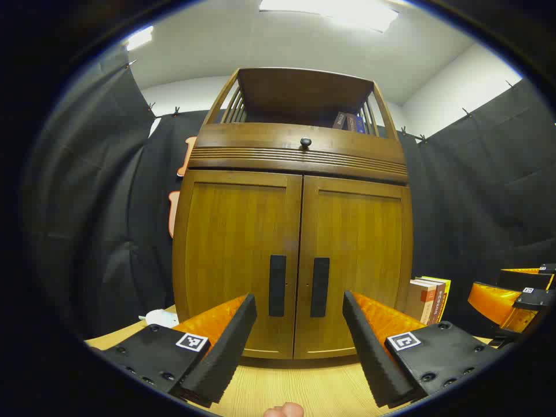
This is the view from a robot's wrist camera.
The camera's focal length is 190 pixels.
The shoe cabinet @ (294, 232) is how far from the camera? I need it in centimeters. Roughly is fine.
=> It's 38 centimeters away.
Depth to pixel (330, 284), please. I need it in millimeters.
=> Maybe 366 millimeters.
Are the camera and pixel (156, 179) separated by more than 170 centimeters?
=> nope
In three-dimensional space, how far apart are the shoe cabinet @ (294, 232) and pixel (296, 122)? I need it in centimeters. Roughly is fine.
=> That's roughly 74 centimeters.
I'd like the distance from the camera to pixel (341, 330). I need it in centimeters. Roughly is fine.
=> It's about 35 centimeters away.
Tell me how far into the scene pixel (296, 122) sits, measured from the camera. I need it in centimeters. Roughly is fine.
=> Roughly 86 centimeters.
